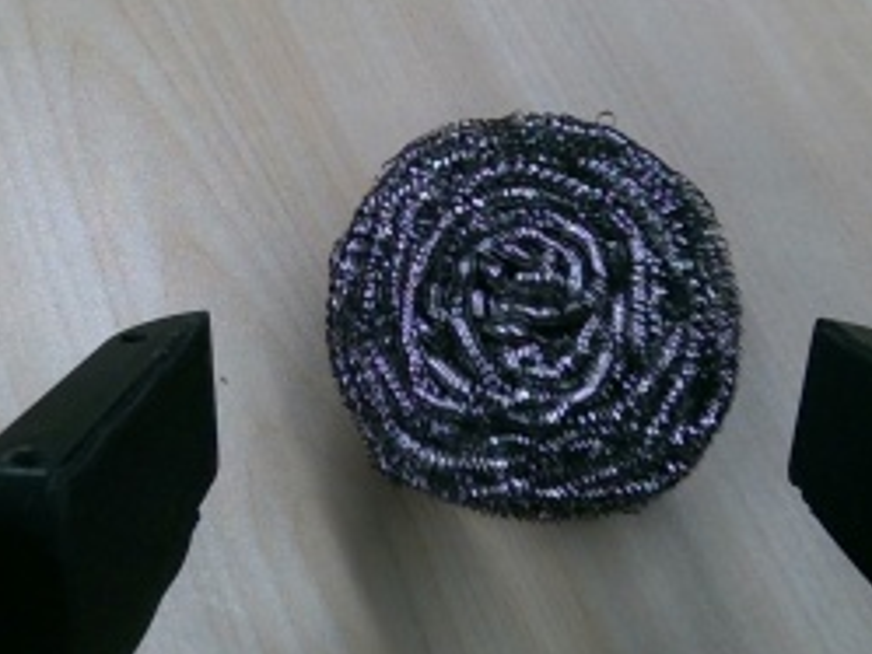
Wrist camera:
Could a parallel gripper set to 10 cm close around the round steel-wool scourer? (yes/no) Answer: Yes
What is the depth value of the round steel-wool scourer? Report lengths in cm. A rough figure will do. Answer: 10 cm
